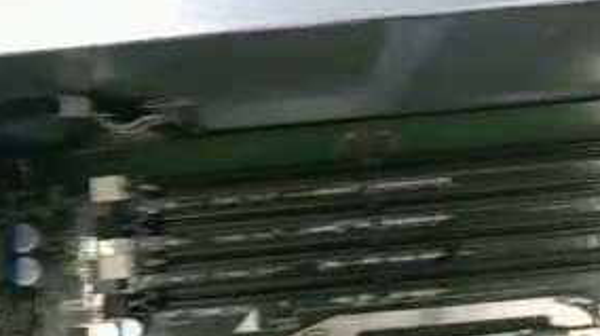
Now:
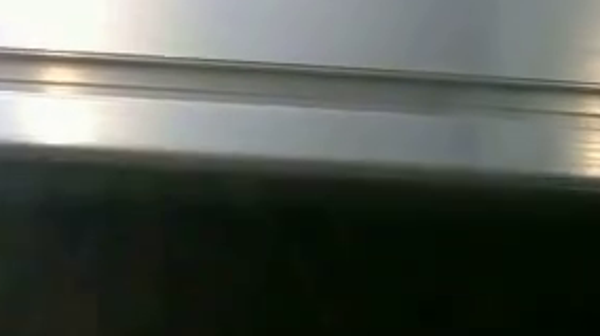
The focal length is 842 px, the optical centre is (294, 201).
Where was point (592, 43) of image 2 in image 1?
out of view
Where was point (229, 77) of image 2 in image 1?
out of view
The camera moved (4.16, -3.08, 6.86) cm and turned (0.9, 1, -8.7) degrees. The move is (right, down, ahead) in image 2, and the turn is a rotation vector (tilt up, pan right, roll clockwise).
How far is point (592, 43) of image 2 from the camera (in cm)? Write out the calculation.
In image 1: out of view, so can't triangulate
Depth by eye ≈ 19.6 cm
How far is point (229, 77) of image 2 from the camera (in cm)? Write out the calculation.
In image 1: out of view, so can't triangulate
Depth by eye ≈ 19.7 cm
